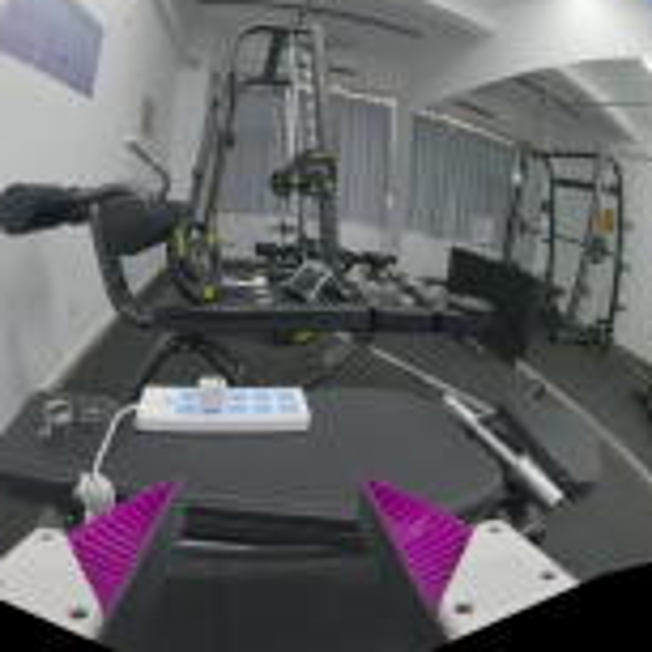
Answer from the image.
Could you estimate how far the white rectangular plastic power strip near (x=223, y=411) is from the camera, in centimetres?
60.6 cm
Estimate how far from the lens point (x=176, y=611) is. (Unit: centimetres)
65.4 cm
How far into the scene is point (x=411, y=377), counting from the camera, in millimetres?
2172 mm
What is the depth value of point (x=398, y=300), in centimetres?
128.8 cm
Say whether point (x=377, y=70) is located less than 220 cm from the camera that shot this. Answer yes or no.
no
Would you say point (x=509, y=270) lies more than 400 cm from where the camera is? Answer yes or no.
no
